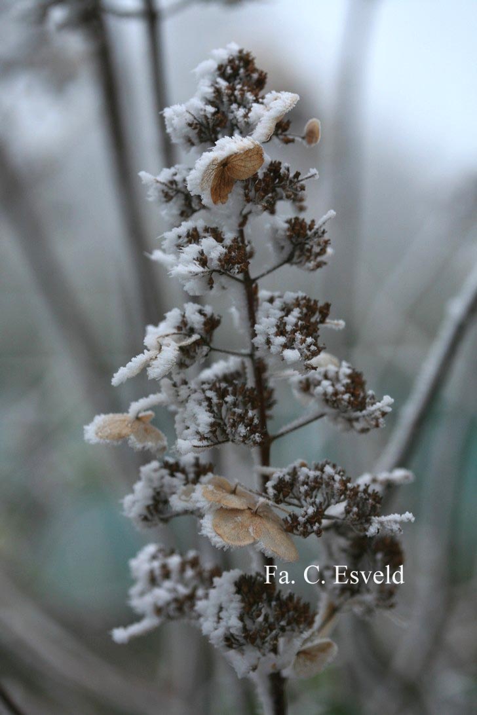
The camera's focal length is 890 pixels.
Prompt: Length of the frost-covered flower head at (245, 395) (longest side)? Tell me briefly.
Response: About 161 millimetres, I think.

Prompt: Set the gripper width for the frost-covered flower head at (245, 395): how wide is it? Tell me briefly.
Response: 76 millimetres or so.

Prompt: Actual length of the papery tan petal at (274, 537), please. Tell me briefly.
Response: It's 14 millimetres long.

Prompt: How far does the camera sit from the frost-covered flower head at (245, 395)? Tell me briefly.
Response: Approximately 220 millimetres.

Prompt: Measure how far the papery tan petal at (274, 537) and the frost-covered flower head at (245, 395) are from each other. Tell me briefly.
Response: Close to 37 millimetres.

